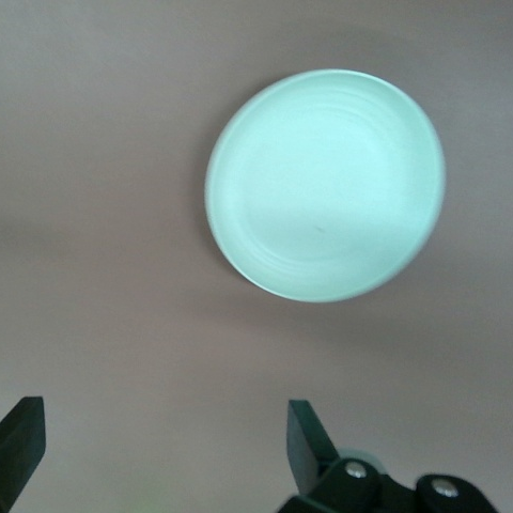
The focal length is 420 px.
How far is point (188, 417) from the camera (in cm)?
52.6
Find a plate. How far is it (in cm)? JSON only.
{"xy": [326, 170], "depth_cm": 41.5}
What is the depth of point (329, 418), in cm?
51.7
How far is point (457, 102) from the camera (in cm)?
39.5
